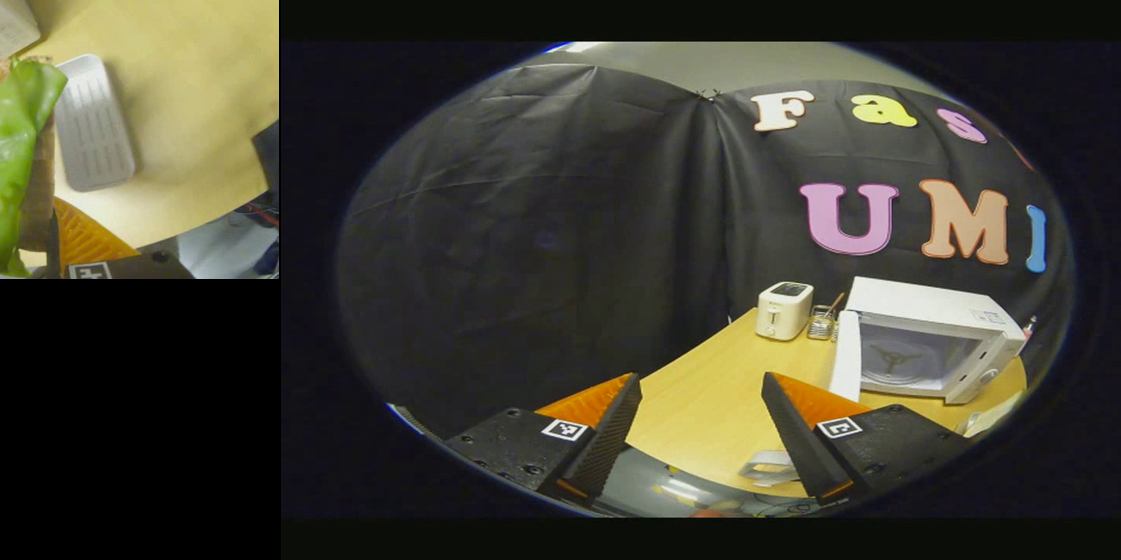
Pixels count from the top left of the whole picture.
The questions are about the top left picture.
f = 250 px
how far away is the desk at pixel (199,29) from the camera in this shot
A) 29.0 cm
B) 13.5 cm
A)
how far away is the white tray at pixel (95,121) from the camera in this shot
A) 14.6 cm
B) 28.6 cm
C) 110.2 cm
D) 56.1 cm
B)
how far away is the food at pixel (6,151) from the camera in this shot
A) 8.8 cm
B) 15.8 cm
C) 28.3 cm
A)
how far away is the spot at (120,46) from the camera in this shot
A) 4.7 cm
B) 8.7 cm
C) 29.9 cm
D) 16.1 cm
C)
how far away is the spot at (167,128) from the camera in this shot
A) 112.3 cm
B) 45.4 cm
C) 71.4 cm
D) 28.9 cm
D)
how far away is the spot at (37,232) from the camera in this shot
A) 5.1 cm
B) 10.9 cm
B)
